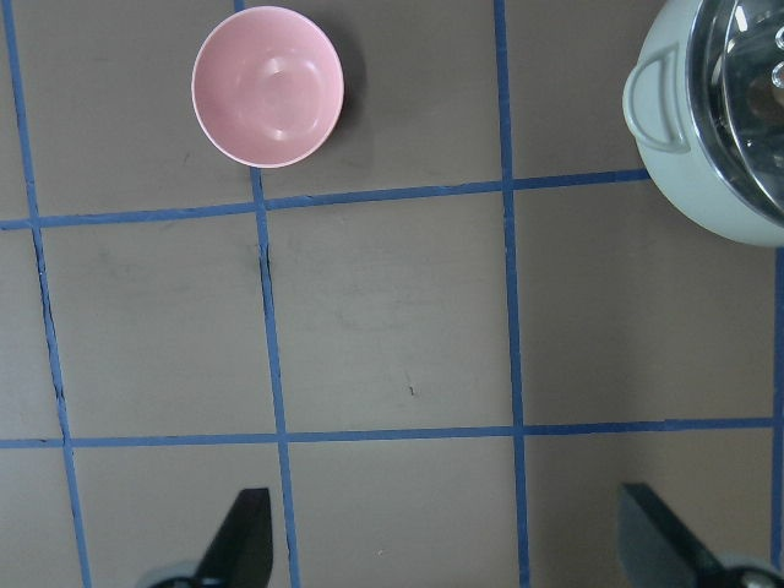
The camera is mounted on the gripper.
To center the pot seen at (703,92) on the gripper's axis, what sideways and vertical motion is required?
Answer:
0.196m to the right and 0.171m up
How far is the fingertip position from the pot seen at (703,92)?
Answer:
0.353m
